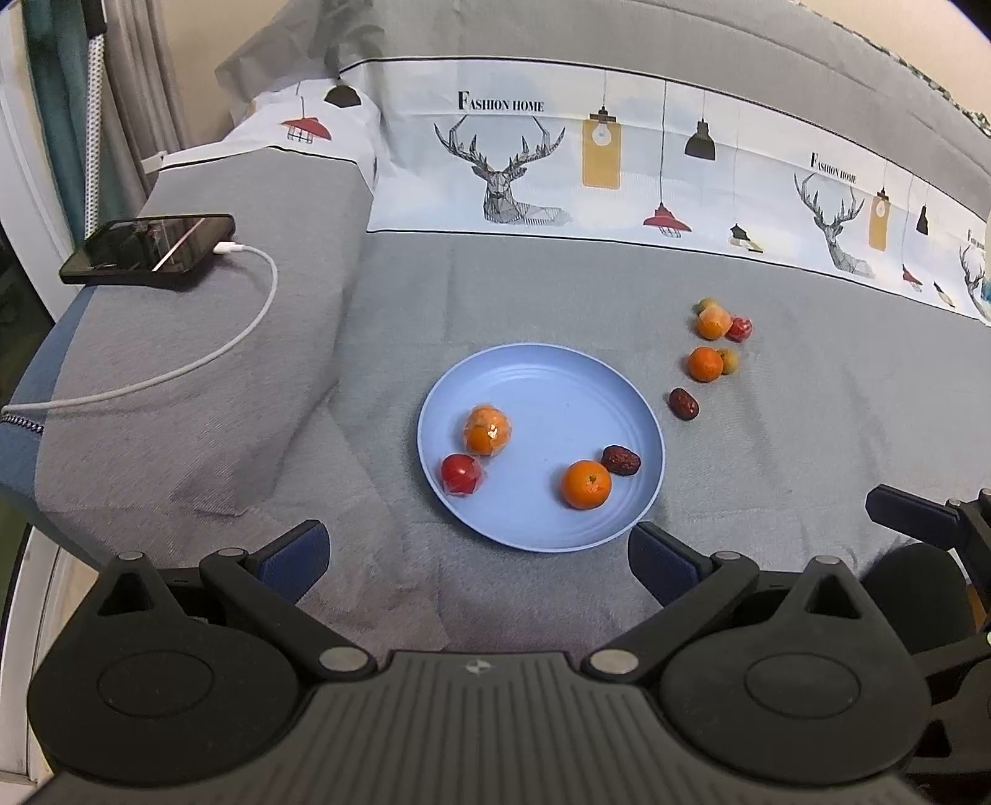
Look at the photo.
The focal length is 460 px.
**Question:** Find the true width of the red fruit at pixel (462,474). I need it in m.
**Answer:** 0.031 meters

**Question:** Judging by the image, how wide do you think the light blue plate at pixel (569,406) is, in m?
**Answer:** 0.201 meters

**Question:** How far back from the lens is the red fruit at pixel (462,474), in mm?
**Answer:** 335 millimeters

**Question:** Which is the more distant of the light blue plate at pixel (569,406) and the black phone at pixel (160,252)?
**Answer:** the light blue plate

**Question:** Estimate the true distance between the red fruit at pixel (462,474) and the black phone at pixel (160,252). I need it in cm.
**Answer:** 28.4 centimeters

